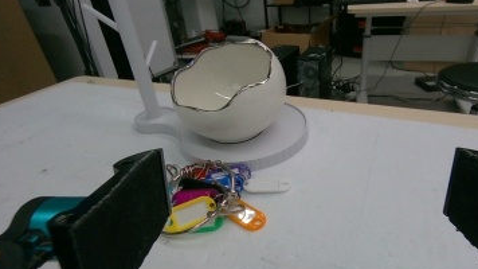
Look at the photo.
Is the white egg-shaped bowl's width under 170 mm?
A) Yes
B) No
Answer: A
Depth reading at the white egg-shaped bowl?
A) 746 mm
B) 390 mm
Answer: B
